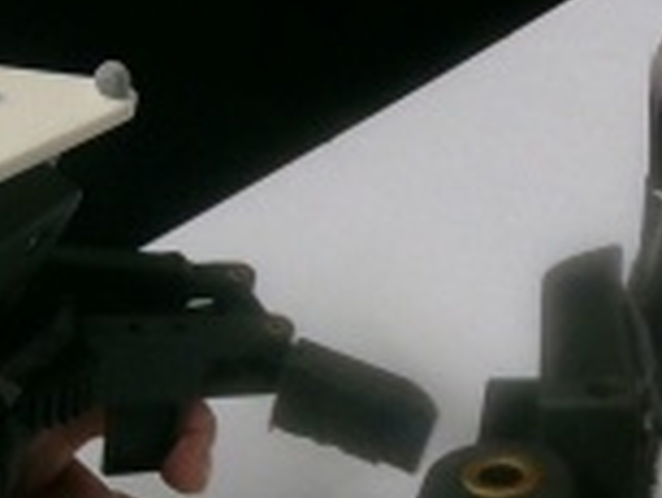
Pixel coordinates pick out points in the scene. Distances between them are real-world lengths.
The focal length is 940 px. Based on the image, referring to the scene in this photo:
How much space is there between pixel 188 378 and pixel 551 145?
0.904ft

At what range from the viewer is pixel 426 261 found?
428 mm

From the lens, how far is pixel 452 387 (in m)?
0.367

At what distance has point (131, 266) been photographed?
251 mm

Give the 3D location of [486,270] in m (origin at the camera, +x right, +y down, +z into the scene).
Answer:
(0.068, 0.009, 0.409)

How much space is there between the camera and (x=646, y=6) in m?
0.522

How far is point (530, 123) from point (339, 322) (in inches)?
5.89

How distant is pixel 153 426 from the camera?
24.4cm

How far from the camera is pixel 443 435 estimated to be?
1.148 feet

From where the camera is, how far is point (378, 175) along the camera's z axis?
0.491m

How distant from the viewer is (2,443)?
0.217 metres

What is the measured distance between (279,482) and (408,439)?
0.466 ft

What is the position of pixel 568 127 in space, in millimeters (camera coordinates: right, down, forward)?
(119, -61, 463)

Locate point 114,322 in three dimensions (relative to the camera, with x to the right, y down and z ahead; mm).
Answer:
(-48, 17, 237)

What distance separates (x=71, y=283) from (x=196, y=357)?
34 mm

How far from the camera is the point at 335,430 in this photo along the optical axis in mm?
241
